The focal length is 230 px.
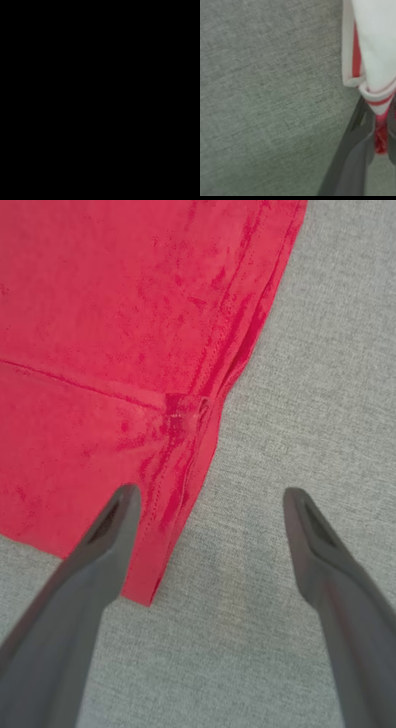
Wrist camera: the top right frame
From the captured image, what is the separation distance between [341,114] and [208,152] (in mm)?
61

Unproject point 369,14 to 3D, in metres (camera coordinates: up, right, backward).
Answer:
(0.035, 0.029, -0.088)

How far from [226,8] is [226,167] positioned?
0.228 feet

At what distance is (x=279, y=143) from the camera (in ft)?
0.362

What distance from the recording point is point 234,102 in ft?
0.360

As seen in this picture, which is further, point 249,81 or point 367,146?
point 249,81

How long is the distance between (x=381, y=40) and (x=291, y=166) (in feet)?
0.231

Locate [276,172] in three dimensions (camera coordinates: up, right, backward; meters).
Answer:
(-0.034, -0.009, -0.114)

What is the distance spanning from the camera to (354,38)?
93 mm

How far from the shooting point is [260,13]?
9.9 cm

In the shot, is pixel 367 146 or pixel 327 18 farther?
pixel 327 18

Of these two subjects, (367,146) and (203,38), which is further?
(203,38)

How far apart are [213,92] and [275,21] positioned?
4.0 cm

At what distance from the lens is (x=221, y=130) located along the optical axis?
0.114 metres

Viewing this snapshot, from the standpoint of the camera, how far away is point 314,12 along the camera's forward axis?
3.73 inches

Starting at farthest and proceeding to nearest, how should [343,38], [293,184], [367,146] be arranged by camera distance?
[293,184], [343,38], [367,146]

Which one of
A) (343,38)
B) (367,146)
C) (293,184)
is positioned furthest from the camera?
(293,184)

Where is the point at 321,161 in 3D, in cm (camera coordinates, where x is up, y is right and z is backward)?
(-3.0, 1.1, -10.9)

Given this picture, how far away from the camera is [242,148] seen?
0.375 ft

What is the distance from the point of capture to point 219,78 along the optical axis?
10.9 centimetres

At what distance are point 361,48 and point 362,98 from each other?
21mm

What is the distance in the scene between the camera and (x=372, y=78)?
3.41 inches
